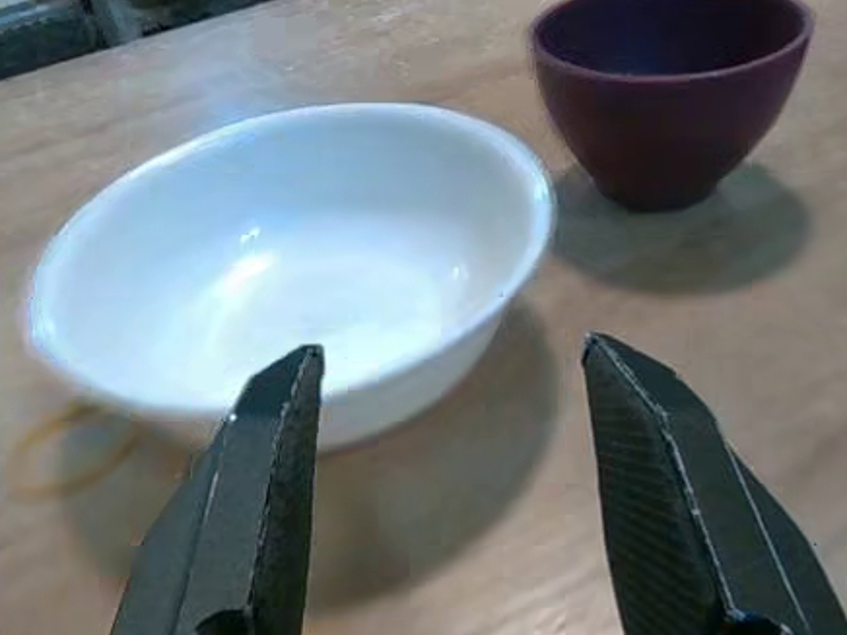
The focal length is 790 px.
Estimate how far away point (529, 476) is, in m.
0.204
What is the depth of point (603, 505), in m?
0.099
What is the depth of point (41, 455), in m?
0.238
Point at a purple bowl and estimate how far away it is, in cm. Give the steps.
Position in the image: (671, 84)
Edge pixels: (542, 95), (789, 95)
Size in pixels = 789 - 542 = 247 px
Real size ≈ 8.1 cm
Distance = focal length × real size / size in pixels = 790 × 8.1 / 247 = 25.9 cm
